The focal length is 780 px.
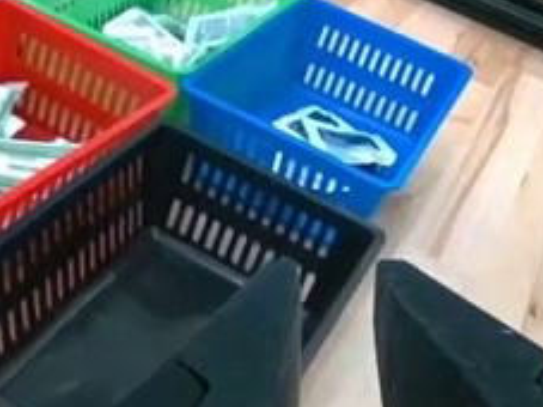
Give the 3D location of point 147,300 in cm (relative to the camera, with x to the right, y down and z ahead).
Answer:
(-5.2, 4.0, 32.6)

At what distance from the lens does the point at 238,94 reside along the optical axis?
0.420 metres

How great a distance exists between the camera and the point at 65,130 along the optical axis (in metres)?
0.383

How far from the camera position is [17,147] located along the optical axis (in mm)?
343

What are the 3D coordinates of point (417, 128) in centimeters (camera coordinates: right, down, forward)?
(8.7, -4.5, 46.2)

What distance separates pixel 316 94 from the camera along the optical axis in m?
0.487

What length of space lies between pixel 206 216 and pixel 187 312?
4.4 cm

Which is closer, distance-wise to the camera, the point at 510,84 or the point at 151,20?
the point at 151,20

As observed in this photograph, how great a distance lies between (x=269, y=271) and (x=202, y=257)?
0.251 metres

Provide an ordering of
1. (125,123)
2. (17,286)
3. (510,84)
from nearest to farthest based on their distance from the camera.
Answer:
(17,286)
(125,123)
(510,84)

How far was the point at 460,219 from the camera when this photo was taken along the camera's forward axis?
1.405 ft

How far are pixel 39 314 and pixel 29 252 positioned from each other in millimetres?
30

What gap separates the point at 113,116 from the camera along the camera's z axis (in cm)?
36.9

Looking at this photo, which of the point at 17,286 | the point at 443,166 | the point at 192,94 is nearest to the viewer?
the point at 17,286

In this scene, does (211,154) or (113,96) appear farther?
(113,96)

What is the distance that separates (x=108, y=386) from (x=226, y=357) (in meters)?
0.229

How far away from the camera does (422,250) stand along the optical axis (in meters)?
0.400

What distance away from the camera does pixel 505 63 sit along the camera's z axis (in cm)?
59.9

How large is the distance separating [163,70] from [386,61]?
158 mm

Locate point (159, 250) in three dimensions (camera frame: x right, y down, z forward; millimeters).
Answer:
(-50, 21, 350)

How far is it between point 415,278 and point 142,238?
0.261 m

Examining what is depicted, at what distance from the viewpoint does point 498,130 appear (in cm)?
51.6

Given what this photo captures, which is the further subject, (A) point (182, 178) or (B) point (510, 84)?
(B) point (510, 84)
